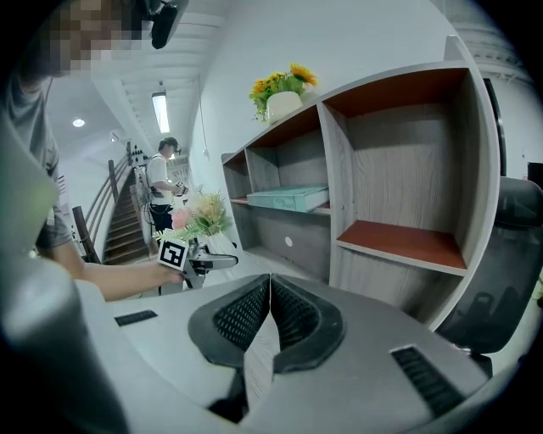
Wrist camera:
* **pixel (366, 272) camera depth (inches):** 11.8
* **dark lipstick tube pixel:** No dark lipstick tube visible.
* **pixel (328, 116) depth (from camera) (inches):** 7.0
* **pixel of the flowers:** (199, 216)
